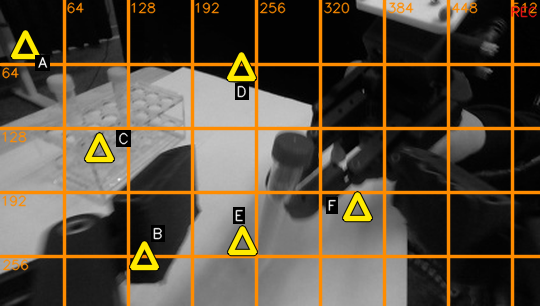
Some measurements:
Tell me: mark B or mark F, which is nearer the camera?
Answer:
mark B
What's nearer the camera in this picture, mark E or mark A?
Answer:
mark E
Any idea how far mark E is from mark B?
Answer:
23.0 cm
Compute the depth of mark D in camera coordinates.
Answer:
111.1 cm
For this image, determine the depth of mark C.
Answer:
28.2 cm
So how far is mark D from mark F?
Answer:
89.2 cm
